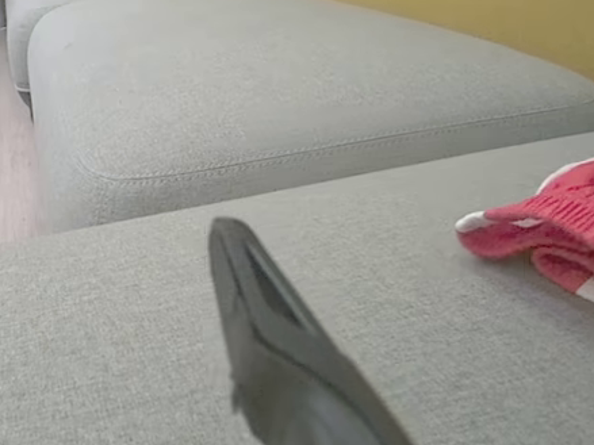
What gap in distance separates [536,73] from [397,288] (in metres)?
0.522

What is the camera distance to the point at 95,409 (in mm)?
250

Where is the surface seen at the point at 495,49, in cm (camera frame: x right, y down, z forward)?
(22.1, -20.3, 86.4)

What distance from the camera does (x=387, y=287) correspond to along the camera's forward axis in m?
0.330

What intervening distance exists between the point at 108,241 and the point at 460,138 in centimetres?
39.6

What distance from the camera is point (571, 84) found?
76.7 centimetres

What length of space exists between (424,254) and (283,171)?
0.923ft

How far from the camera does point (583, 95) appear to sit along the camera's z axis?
757 millimetres

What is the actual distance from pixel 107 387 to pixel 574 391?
16.6 centimetres

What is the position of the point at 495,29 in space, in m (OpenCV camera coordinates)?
(0.246, -0.252, 0.962)

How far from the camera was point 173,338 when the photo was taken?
29.1 cm

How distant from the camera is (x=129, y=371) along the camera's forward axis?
270 millimetres

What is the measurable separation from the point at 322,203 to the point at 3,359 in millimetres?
222

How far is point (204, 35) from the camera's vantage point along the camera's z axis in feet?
3.020

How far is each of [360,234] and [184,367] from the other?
0.142m

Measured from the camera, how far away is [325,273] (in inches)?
13.43

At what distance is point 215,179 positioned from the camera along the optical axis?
23.67 inches

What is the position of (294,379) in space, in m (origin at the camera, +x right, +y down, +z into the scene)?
(-0.001, 0.018, 0.082)
